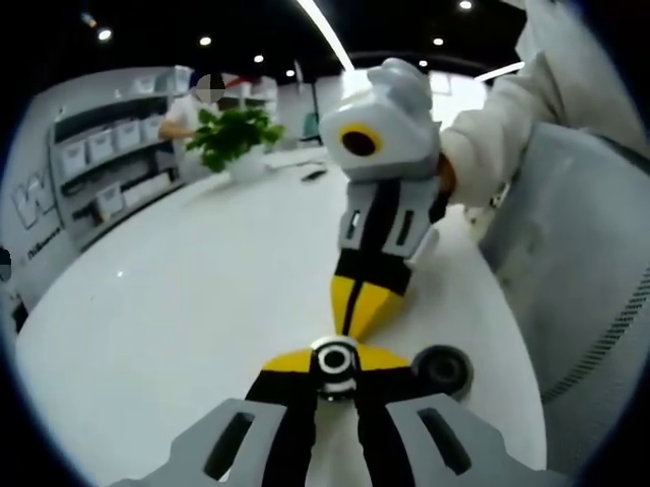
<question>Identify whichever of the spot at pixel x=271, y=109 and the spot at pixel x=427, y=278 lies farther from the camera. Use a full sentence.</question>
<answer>Of the spot at pixel x=271, y=109 and the spot at pixel x=427, y=278, the more distant from the viewpoint is the spot at pixel x=271, y=109.</answer>
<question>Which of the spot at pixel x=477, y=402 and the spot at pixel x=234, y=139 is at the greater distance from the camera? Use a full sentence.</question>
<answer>Of the spot at pixel x=477, y=402 and the spot at pixel x=234, y=139, the more remote from the camera is the spot at pixel x=234, y=139.</answer>
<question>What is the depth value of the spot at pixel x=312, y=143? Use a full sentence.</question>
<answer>The camera is separated from the spot at pixel x=312, y=143 by 198.3 centimeters.</answer>
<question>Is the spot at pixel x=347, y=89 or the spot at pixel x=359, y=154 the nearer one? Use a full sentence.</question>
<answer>Measured from the camera, the closer of the spot at pixel x=347, y=89 and the spot at pixel x=359, y=154 is the spot at pixel x=359, y=154.</answer>
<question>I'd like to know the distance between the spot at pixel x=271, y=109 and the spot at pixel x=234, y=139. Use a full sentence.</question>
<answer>Measured in 3D, the distance from the spot at pixel x=271, y=109 to the spot at pixel x=234, y=139 is 403.9 centimeters.</answer>
